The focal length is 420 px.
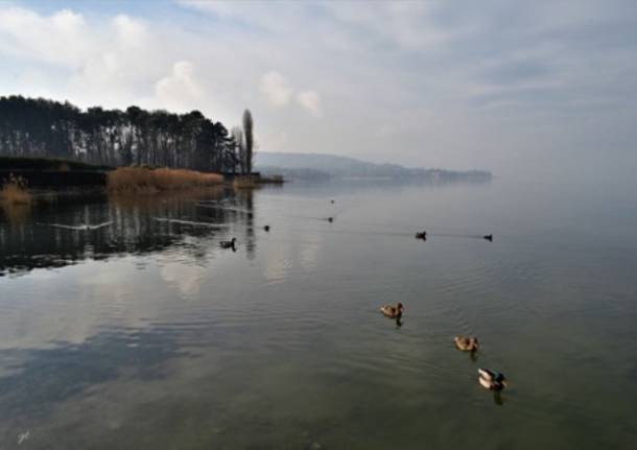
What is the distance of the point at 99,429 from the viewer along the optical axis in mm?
7973

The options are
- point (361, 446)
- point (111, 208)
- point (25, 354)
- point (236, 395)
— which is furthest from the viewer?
point (111, 208)

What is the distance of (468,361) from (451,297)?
18.7 ft

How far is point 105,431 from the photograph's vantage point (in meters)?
7.91

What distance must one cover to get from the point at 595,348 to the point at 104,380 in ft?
44.1

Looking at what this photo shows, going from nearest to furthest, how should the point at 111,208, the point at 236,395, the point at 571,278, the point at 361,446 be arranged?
the point at 361,446, the point at 236,395, the point at 571,278, the point at 111,208

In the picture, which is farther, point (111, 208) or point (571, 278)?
point (111, 208)

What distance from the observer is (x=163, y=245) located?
26.0m

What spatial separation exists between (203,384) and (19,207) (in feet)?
143

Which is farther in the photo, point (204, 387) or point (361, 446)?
point (204, 387)

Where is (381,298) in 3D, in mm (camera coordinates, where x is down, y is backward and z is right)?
(2850, -16250, 2463)

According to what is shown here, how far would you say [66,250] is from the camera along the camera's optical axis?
78.8 ft

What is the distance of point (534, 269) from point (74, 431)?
820 inches

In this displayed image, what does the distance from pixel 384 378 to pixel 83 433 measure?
6.46 meters

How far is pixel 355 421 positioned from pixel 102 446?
4745 mm

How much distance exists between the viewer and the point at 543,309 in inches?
609

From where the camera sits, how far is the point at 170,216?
39188mm

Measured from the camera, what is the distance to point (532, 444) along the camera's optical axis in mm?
8039

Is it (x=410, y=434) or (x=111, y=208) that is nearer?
(x=410, y=434)

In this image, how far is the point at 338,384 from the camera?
32.3 feet

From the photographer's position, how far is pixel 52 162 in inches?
2429

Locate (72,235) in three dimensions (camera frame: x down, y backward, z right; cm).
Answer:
(71, -2828, -1669)

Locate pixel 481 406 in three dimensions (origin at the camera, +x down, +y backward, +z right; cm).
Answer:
(397, -911, 357)
